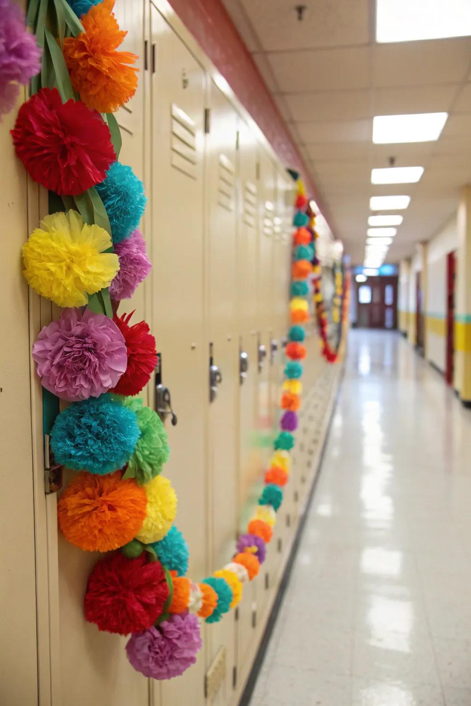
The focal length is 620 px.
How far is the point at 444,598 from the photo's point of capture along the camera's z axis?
3.30 m

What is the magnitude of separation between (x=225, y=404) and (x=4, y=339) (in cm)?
138

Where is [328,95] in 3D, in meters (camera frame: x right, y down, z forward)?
(0.71, -1.96, 4.74)

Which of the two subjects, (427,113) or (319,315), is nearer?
(427,113)

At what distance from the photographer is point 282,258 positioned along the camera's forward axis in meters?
3.62

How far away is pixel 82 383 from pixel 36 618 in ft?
1.28

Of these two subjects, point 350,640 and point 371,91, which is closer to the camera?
point 350,640

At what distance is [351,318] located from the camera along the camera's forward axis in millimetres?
31935

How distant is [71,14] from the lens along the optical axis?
1019mm

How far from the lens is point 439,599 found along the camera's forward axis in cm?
329

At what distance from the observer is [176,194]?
1.67m

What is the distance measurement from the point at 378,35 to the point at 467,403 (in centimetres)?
630

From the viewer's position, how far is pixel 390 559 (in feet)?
12.5

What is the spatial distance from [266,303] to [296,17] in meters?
1.62

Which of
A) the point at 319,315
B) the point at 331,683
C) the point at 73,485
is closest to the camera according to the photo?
the point at 73,485

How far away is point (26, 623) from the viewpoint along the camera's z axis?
0.98m

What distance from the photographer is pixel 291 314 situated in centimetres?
396

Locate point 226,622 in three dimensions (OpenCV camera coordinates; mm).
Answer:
(-33, 972, 2250)

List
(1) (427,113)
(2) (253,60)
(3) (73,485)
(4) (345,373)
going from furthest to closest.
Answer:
(4) (345,373), (1) (427,113), (2) (253,60), (3) (73,485)

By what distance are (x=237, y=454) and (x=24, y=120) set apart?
1.72 meters

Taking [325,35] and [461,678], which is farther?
[325,35]

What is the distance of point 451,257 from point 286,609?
953 cm

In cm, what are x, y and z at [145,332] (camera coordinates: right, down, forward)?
(-17, -4, 117)
